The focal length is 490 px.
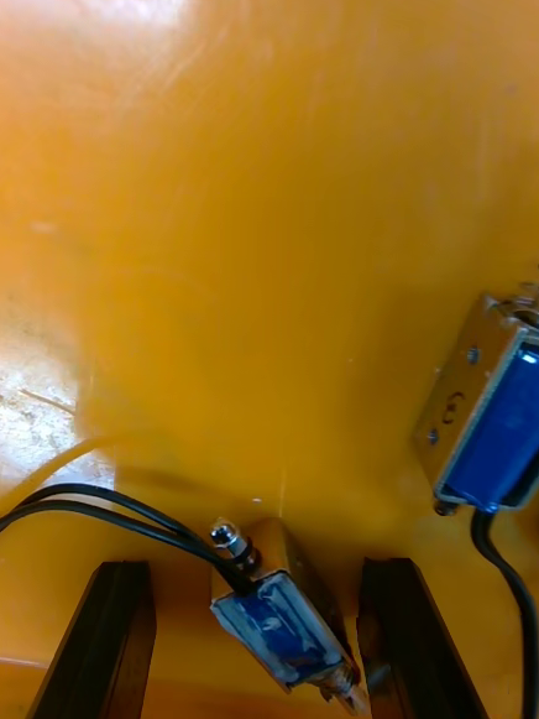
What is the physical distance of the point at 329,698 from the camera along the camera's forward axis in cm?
11.4

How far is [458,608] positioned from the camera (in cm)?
10.7

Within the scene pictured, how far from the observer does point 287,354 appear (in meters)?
0.077

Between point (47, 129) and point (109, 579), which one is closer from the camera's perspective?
point (47, 129)

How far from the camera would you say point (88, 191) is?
6.5 cm

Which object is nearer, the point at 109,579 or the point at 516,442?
the point at 516,442

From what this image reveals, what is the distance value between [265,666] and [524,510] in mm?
58

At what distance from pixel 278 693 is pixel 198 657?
23mm

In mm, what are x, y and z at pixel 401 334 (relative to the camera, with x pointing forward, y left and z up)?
(76, -20, 4)

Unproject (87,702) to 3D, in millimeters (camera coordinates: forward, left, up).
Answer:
(73, 27, -51)

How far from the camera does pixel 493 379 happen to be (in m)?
0.067

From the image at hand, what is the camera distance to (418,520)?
0.095m

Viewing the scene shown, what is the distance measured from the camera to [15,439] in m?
0.084

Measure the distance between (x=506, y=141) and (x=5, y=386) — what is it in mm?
83

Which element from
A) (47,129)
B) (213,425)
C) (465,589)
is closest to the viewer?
(47,129)

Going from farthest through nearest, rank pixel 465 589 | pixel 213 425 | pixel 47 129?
1. pixel 465 589
2. pixel 213 425
3. pixel 47 129

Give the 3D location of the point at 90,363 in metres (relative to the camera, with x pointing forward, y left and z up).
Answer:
(0.077, 0.029, -0.001)

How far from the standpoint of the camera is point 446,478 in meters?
0.074

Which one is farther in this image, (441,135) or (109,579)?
(109,579)

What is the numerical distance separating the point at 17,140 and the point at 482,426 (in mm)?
74

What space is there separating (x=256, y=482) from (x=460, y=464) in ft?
0.117

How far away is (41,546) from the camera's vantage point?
9.6 cm

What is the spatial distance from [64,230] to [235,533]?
0.058 meters
